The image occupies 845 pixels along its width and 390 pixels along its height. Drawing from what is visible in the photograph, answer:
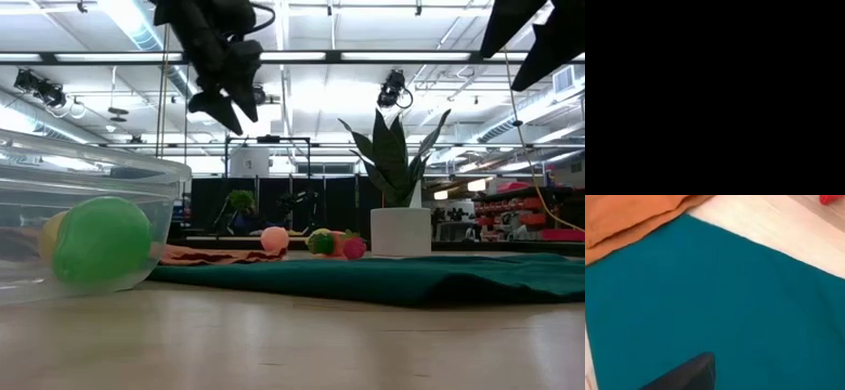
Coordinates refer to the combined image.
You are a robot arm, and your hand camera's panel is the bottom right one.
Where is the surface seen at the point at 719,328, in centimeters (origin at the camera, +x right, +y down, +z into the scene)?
(0.6, 3.5, 31.6)

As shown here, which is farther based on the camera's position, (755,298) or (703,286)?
(703,286)

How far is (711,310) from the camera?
1.066 feet

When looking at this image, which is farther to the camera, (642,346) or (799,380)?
(642,346)

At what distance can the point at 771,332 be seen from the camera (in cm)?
29.5

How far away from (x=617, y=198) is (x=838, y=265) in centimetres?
26.3

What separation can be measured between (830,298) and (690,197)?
0.651 feet

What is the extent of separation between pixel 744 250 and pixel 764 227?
3.4 cm

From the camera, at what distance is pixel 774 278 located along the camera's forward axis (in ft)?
1.025

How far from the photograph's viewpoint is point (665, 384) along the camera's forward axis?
0.269 feet

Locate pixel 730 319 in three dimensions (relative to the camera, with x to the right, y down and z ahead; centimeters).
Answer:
(1.6, 2.7, 31.5)

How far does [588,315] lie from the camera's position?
37.4cm

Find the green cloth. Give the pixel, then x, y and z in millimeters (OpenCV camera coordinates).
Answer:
(792, 360), at (71, 62, 279)

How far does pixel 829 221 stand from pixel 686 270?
6.22 inches

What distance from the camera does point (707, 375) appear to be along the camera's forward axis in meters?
0.096

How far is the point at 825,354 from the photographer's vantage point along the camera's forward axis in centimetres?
27.0

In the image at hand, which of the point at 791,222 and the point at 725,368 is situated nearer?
the point at 725,368

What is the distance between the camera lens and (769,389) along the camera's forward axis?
0.279 meters
